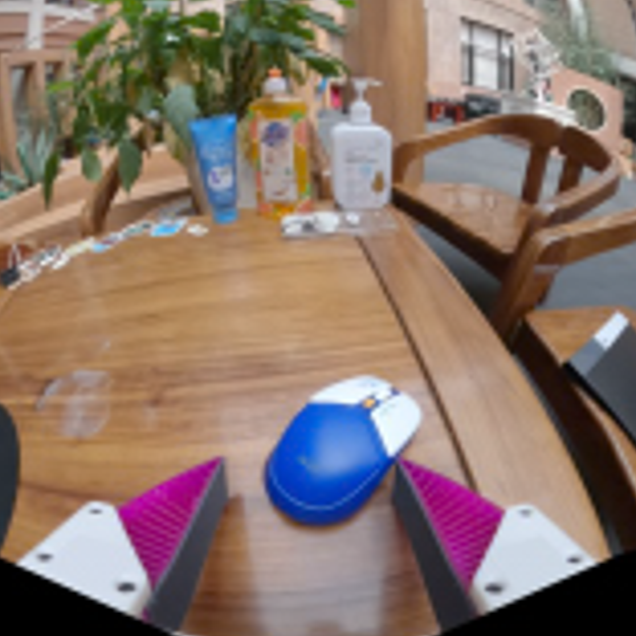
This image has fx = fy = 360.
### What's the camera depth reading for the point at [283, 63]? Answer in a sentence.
Looking through the camera, the point at [283, 63] is about 730 mm away.

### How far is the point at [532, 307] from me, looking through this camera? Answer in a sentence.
The camera is separated from the point at [532, 307] by 594 mm.

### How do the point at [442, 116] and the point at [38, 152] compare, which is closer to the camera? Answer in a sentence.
Comparing the point at [442, 116] and the point at [38, 152], the smaller distance from the camera belongs to the point at [38, 152].

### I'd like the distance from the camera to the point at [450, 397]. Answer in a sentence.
The distance from the camera to the point at [450, 397] is 239 mm.

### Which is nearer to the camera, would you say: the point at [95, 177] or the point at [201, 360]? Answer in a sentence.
From the camera's viewpoint, the closer of the point at [95, 177] and the point at [201, 360] is the point at [201, 360].

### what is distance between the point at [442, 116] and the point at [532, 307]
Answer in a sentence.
The distance from the point at [442, 116] to the point at [532, 307] is 6691 mm.

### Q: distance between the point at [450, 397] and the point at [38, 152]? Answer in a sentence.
Measured point to point, the point at [450, 397] and the point at [38, 152] are 3228 mm apart.

